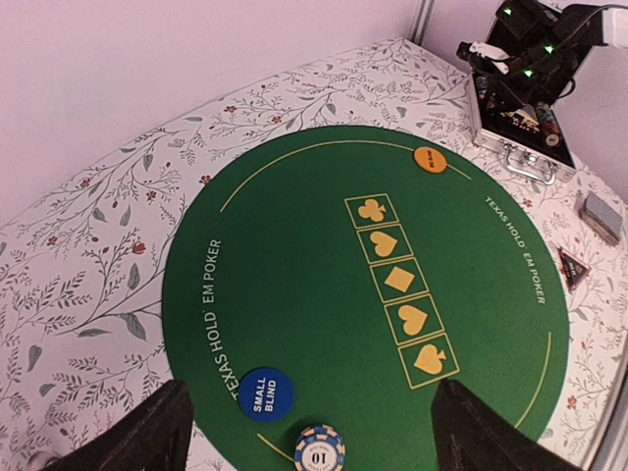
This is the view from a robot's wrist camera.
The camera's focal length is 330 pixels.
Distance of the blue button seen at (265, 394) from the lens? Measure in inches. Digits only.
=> 10.4
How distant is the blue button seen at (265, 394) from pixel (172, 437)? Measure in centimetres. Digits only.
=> 20.2
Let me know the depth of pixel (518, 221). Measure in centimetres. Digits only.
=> 40.4
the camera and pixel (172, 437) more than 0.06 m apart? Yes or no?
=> Yes.
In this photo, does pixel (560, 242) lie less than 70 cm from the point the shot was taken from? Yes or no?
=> Yes.
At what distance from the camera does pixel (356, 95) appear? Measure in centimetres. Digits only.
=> 52.0
